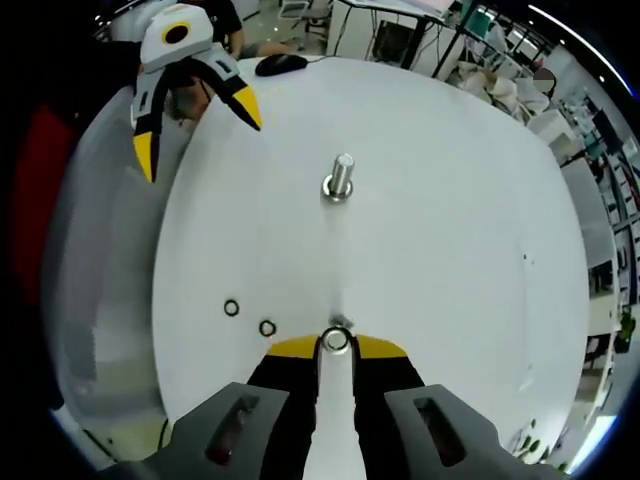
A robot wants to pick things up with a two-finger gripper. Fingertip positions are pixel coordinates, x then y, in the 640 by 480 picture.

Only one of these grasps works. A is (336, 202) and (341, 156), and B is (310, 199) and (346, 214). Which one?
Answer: A

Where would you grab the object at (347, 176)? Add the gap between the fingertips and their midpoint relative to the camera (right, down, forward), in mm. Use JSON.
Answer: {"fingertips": [[321, 174], [358, 183]], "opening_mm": 40, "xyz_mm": [13, -69, 217]}

